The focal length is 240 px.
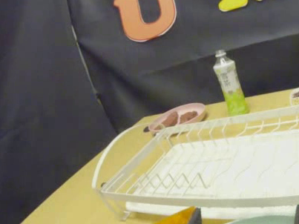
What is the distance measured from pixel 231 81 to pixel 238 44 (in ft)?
0.921

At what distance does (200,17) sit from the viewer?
0.848 m

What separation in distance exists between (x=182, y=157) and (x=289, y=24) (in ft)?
2.076

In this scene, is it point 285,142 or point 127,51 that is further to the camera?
point 127,51

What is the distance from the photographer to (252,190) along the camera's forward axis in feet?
0.986

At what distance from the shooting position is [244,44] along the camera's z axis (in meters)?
0.788

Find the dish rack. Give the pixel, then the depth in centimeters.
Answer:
(245, 171), 35.9 centimeters

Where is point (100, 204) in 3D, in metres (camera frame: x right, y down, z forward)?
(-0.124, 0.219, 0.476)

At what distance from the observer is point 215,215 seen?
0.886 ft

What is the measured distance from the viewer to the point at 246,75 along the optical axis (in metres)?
0.821

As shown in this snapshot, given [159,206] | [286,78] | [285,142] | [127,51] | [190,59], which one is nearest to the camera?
[159,206]

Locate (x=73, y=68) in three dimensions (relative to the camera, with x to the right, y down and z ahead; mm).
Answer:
(-385, -225, 1089)

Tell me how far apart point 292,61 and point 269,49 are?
3.76 inches

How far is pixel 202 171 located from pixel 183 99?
1.998 ft

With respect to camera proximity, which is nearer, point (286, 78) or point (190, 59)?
point (286, 78)

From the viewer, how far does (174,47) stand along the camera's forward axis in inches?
37.16

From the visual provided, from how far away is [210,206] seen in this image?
9.82 inches

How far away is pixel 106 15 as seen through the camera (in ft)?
3.461
